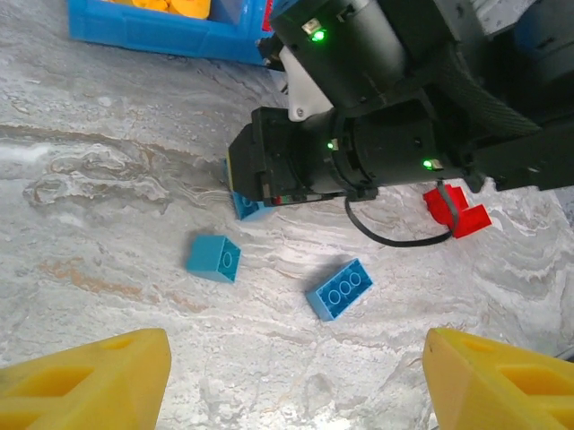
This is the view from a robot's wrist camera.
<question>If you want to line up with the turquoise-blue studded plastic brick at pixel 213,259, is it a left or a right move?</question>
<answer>left</answer>
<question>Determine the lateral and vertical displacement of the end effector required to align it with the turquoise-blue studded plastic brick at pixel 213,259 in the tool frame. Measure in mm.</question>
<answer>left by 65 mm, down by 82 mm</answer>
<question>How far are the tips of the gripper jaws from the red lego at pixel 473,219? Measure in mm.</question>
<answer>447 mm</answer>
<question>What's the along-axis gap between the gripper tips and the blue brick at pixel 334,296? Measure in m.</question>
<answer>0.201 m</answer>
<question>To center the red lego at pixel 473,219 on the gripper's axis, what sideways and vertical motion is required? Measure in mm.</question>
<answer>right by 237 mm, down by 134 mm</answer>
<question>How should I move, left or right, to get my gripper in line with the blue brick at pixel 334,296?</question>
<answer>right</answer>
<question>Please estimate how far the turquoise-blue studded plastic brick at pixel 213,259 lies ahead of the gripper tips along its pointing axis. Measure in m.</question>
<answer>0.170 m</answer>
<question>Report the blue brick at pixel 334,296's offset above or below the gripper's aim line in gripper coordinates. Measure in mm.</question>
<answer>down by 142 mm</answer>
